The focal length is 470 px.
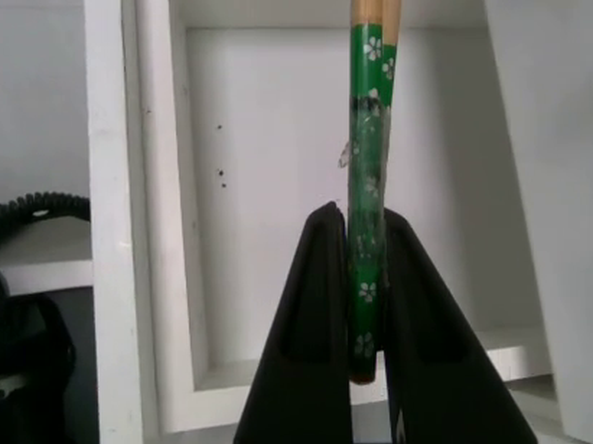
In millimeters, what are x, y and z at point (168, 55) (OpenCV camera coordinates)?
(-72, -94, 273)

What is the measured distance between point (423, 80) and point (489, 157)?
0.305 ft

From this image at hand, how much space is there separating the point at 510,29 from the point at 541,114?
5.0 centimetres

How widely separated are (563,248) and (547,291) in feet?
0.081

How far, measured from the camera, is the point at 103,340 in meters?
0.205

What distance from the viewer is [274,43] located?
42.4cm

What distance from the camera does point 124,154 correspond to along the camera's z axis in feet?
0.722

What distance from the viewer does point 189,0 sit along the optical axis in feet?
1.246

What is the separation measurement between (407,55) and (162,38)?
0.797 feet

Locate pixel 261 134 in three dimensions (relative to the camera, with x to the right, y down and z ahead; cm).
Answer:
(-2.9, -7.4, 40.9)

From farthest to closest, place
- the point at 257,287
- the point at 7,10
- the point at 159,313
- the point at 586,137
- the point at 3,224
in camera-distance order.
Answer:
the point at 7,10 → the point at 3,224 → the point at 257,287 → the point at 159,313 → the point at 586,137

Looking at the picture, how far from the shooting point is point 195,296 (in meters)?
0.285

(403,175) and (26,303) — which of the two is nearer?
(403,175)

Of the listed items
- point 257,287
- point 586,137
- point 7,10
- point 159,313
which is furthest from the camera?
point 7,10

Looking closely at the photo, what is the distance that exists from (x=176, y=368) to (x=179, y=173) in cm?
10.3

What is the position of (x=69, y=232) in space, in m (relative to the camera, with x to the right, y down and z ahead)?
(-0.244, 0.013, 0.520)

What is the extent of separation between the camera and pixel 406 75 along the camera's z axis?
42.7 centimetres

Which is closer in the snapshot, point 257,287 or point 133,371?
point 133,371

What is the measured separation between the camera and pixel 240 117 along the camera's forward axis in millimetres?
411

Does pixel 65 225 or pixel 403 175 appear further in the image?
pixel 65 225

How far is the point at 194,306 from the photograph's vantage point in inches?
10.67

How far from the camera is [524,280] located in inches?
15.62
